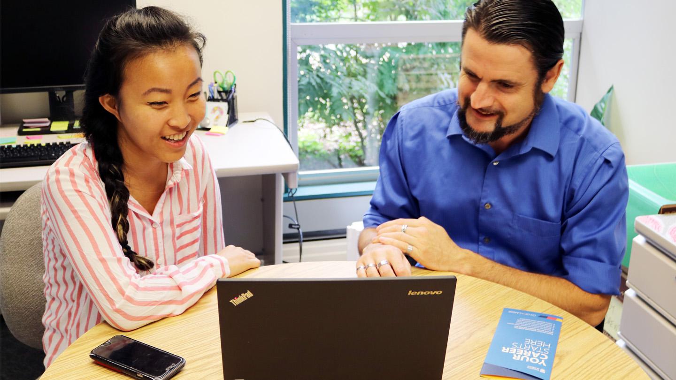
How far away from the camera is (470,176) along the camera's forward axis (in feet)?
5.15

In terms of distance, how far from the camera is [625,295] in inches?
71.2

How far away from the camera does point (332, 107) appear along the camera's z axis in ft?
9.57

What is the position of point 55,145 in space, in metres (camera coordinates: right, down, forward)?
(-0.93, -0.15, 2.05)

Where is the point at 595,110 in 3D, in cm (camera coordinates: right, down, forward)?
(120, -37, 291)

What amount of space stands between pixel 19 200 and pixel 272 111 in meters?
1.34

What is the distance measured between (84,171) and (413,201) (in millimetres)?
827

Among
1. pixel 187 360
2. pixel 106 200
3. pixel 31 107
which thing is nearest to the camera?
pixel 187 360

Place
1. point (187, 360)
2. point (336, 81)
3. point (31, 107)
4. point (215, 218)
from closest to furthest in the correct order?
point (187, 360) < point (215, 218) < point (31, 107) < point (336, 81)

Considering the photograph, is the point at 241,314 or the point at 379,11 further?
the point at 379,11

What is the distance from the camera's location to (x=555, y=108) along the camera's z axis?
1524 millimetres

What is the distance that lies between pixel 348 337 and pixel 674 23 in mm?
2289

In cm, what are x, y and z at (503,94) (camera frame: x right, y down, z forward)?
(39, -22, 147)

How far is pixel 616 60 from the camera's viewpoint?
2.84 m

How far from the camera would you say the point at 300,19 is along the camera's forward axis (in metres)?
2.74

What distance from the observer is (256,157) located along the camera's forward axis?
6.87ft

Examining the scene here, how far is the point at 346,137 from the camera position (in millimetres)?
3010

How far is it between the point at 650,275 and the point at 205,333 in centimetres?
122

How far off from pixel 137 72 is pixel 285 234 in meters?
1.72

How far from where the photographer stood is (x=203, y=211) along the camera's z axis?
5.10ft

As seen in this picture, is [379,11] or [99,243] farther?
[379,11]

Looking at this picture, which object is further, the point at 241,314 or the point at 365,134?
the point at 365,134

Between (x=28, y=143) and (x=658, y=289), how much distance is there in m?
1.99
